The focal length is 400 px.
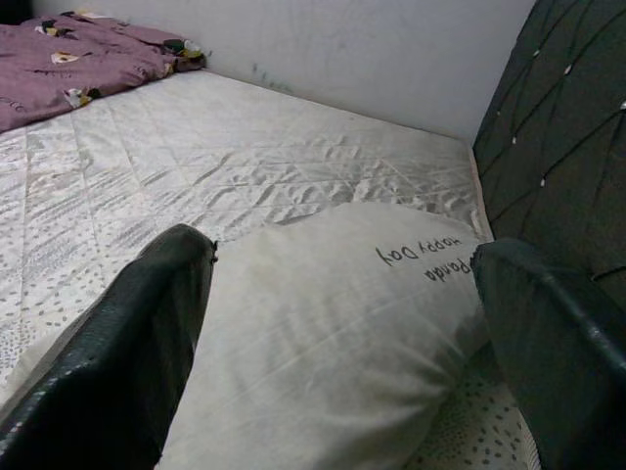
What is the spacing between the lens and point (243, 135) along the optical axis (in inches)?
42.76

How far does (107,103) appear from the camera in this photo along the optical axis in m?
1.100

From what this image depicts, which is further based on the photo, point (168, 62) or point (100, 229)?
point (168, 62)

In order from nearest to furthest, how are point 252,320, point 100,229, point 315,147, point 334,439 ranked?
point 334,439 → point 252,320 → point 100,229 → point 315,147

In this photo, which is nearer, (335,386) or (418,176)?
(335,386)

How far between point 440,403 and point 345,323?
0.134 meters

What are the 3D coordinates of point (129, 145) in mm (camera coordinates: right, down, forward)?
(-421, -196, 926)

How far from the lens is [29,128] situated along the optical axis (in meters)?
0.913

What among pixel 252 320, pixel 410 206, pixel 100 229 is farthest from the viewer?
pixel 410 206

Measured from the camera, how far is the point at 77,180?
77.5 cm

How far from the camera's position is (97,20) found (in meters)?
1.482

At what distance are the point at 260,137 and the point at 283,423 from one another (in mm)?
895

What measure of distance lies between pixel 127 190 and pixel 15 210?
0.588 feet

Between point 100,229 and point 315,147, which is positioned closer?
point 100,229

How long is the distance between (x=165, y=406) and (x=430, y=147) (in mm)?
1273

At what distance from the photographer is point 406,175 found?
1058 millimetres

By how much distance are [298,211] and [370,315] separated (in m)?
0.464

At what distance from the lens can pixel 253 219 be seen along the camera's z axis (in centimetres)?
77.7

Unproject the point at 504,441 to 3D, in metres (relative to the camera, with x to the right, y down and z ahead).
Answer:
(0.232, 0.254, 0.486)

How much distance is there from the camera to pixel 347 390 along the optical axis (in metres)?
0.335

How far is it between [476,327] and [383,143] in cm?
83.2

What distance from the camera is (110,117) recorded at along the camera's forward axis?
102.7 cm

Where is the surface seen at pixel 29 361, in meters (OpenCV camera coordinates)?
(-0.285, 0.133, 0.408)
